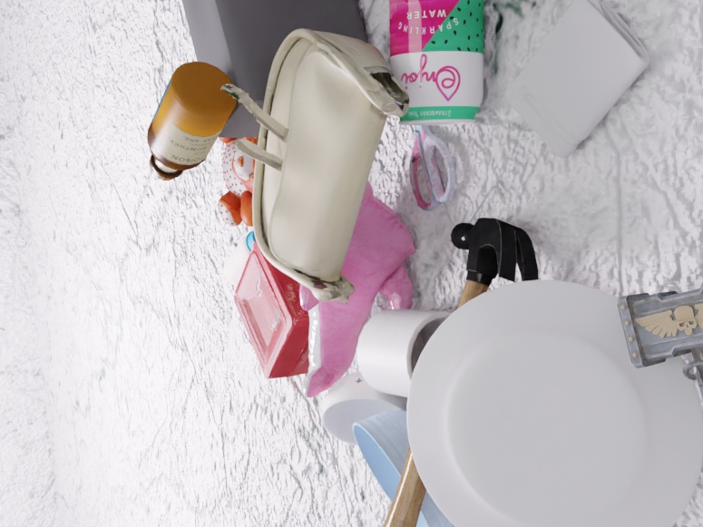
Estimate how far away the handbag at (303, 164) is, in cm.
78.3
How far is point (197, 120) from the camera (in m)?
0.84
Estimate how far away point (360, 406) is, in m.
0.92
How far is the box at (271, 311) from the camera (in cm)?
110.6
